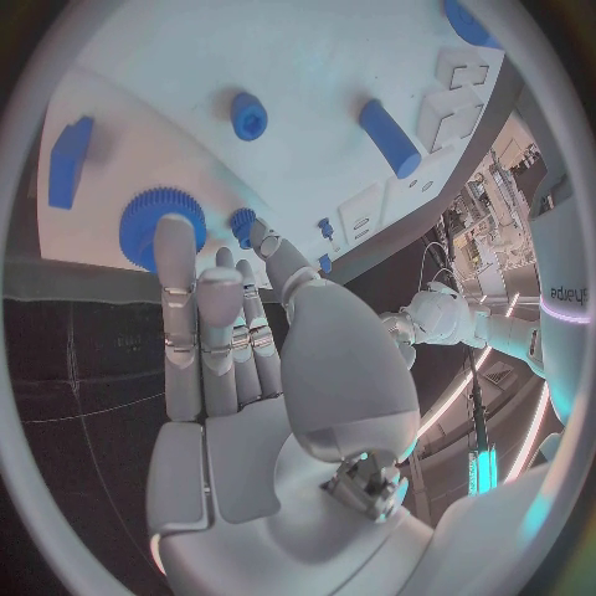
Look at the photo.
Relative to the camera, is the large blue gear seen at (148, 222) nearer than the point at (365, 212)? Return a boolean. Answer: true
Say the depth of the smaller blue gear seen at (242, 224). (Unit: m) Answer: roughly 0.119 m
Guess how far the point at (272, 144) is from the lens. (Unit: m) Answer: roughly 0.076 m
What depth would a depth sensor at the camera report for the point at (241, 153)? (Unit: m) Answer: roughly 0.070 m
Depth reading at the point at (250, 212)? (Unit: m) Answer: roughly 0.123 m
